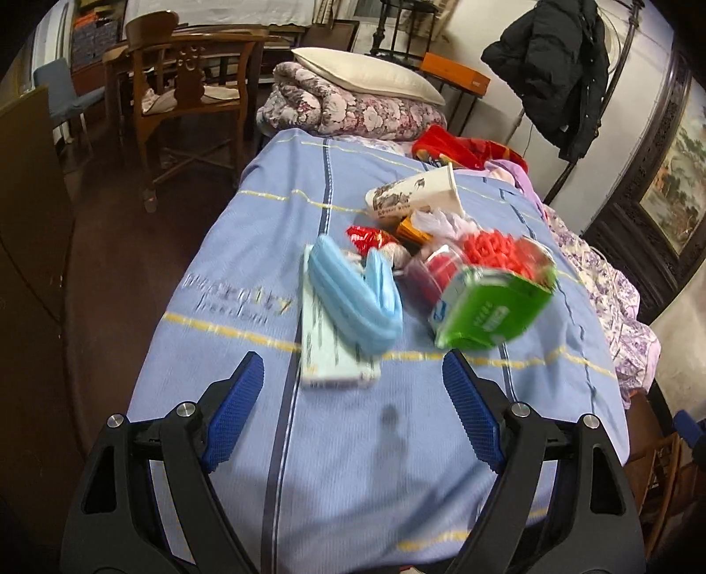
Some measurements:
> Farther one, the folded floral quilt seen at [353, 110] or the flat white box seen at [326, 358]?
Measured from the camera, the farther of the folded floral quilt seen at [353, 110] and the flat white box seen at [326, 358] is the folded floral quilt.
> Which object, the tipped paper cup seen at [414, 194] or the green carton seen at [490, 304], has more distance to the camera?
Of the two, the tipped paper cup seen at [414, 194] and the green carton seen at [490, 304], the farther is the tipped paper cup.
> Which is the closer of the two, the red wrapper seen at [368, 236] or the wooden chair seen at [185, 88]?
Between the red wrapper seen at [368, 236] and the wooden chair seen at [185, 88], the one that comes first in depth is the red wrapper.
